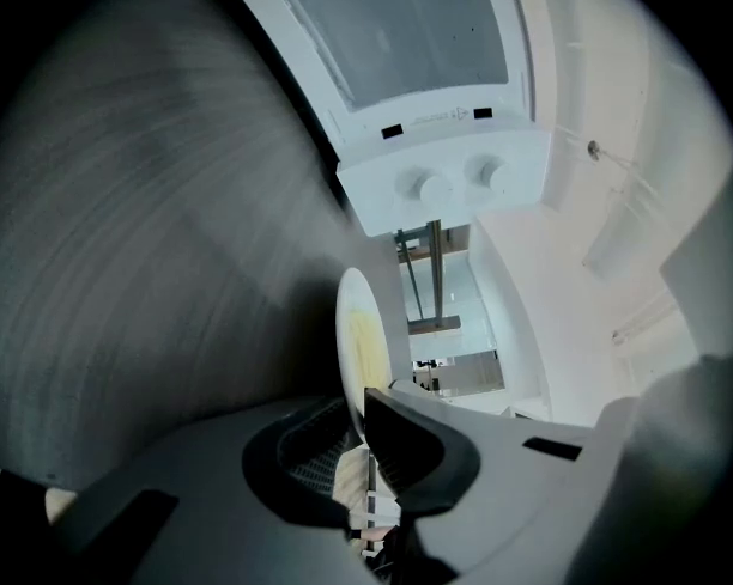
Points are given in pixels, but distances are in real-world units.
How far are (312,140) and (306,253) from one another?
0.502ft

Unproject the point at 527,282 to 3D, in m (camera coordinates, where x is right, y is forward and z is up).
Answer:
(2.336, 2.152, 0.160)

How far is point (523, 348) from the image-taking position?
89.84 inches

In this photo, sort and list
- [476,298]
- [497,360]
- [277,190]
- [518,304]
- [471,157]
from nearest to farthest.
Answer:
[277,190] → [471,157] → [518,304] → [497,360] → [476,298]

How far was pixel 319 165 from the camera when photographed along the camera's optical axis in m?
0.179

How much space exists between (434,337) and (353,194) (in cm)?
439.6

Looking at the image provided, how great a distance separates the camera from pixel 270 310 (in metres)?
0.088

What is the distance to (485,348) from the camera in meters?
3.536

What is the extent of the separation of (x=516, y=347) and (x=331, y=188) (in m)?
3.734

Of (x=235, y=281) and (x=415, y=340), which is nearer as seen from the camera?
(x=235, y=281)

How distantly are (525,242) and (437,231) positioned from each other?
2583mm

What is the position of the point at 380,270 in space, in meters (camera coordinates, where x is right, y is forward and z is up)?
(0.029, 0.380, 0.046)

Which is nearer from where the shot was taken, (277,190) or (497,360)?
(277,190)

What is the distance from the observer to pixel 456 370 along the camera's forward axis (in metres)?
3.642

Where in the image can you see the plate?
[364, 343]

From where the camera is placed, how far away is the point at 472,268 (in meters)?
4.254

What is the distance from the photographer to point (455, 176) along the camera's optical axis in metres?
0.167

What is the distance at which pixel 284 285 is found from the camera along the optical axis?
0.102 m
